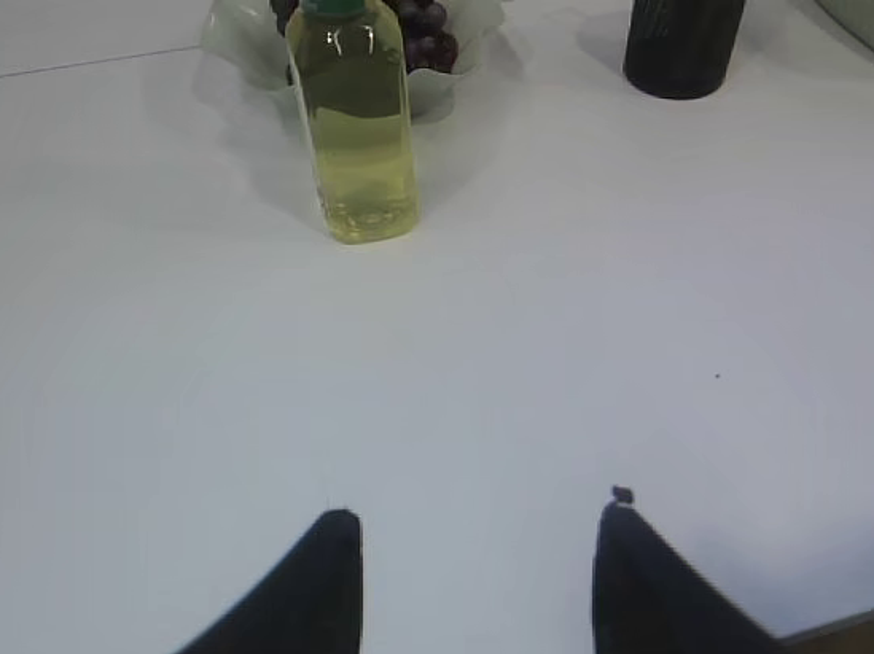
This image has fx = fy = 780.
the bottle seen at (x=344, y=43) horizontal side vs hand	left
the bottle seen at (x=344, y=43) z-depth	40.7 centimetres
